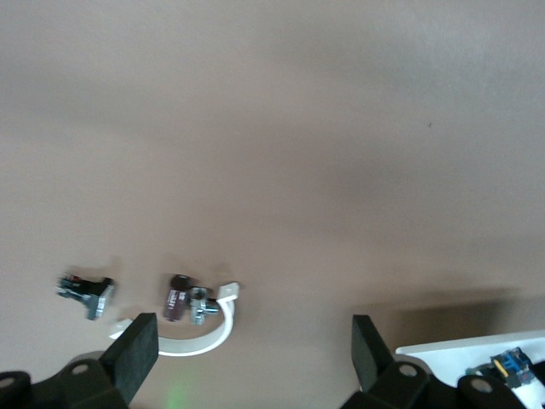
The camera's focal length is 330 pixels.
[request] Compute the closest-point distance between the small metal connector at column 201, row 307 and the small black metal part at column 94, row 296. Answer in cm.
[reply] 10
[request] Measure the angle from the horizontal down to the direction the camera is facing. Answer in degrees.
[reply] 59
